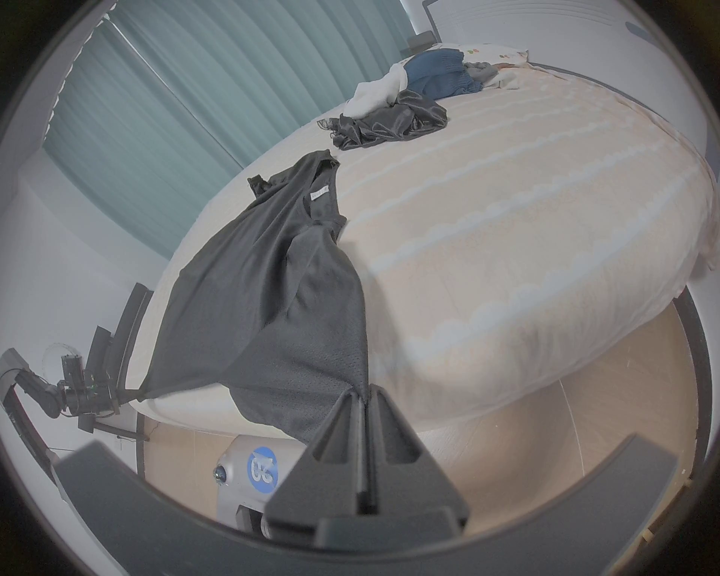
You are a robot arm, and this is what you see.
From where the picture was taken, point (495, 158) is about one hundred sixty-five millimetres away.
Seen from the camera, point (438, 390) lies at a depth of one hundred eleven millimetres.
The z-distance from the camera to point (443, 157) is two hundred four millimetres.
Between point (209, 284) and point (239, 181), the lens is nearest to point (209, 284).
